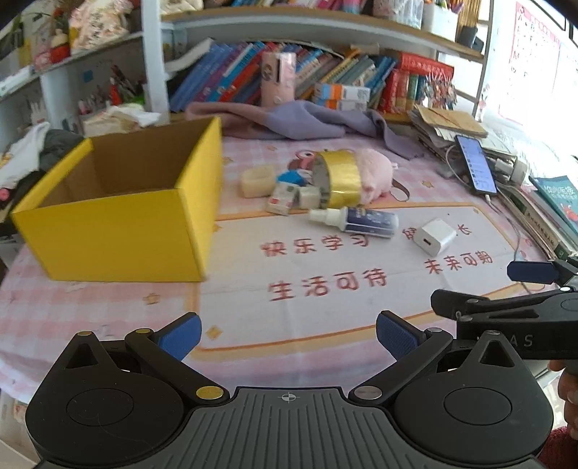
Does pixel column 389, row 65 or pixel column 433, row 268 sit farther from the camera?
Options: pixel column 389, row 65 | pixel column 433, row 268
pixel column 389, row 65
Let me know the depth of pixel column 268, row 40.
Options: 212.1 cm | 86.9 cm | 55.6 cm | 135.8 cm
55.6 cm
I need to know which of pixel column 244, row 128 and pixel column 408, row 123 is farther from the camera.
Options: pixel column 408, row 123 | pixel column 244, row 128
pixel column 408, row 123
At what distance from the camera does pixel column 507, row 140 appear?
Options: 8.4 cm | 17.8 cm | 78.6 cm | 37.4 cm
78.6 cm
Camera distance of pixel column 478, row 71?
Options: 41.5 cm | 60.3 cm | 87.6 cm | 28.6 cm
60.3 cm
